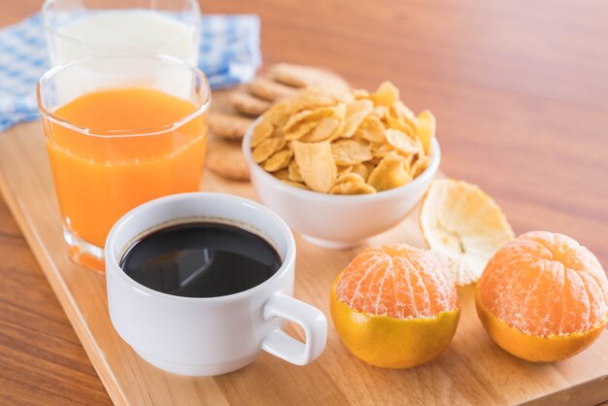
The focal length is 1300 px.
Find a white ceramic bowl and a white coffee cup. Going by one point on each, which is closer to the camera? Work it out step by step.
White ceramic bowl: pixel (338, 208), depth ≈ 67.5 cm
White coffee cup: pixel (210, 317), depth ≈ 58.0 cm
Compare the depths: 58.0 < 67.5
Closer to the camera: white coffee cup
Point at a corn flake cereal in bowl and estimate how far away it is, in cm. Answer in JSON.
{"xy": [342, 161], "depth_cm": 67.7}
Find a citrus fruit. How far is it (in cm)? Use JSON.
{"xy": [543, 297], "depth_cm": 60.7}
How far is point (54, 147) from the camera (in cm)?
66.4
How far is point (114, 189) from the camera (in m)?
0.663
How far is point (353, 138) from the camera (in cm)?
69.1
